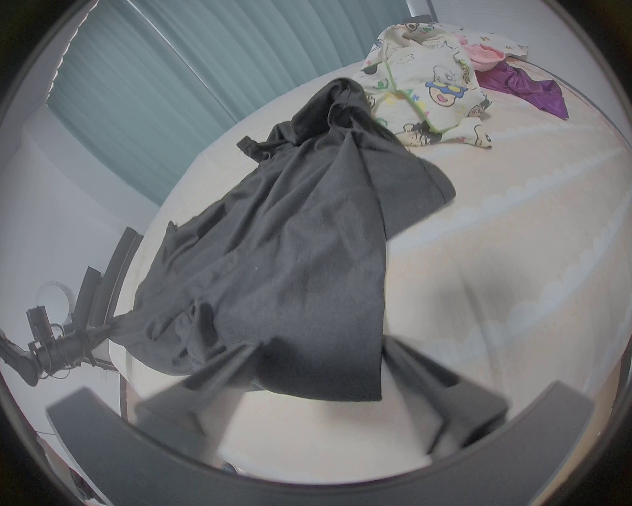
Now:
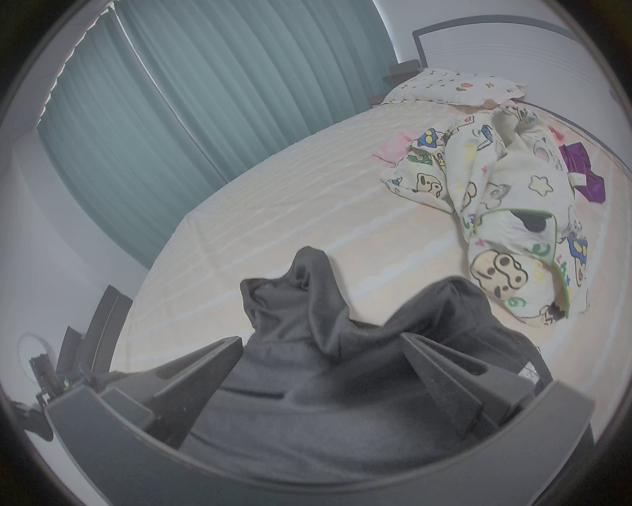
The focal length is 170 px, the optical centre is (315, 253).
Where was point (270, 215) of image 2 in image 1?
[263, 130]
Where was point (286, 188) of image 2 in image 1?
[279, 114]
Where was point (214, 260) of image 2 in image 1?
[220, 164]
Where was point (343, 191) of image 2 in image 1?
hidden
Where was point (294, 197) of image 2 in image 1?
[282, 117]
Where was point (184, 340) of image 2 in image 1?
[191, 210]
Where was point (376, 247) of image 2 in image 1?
hidden
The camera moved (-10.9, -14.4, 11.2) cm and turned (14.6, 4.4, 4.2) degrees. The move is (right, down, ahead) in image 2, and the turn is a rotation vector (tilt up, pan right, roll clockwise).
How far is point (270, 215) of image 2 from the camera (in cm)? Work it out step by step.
In image 1: (263, 130)
Lens distortion: too large to triangulate
Depth by eye ≈ 37.6 cm
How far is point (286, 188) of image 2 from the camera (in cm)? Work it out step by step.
In image 1: (279, 114)
Lens distortion: too large to triangulate
Depth by eye ≈ 44.3 cm
